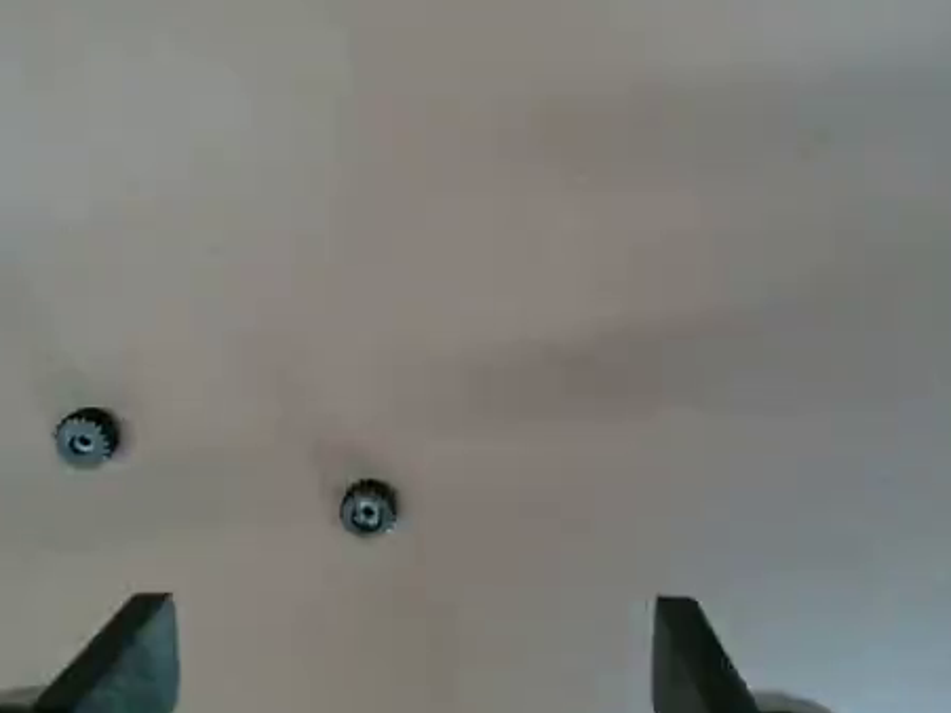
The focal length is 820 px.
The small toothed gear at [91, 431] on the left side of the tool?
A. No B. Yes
B

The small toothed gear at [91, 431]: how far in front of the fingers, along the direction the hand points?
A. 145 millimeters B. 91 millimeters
A

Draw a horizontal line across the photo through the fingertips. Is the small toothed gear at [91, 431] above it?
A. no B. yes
B

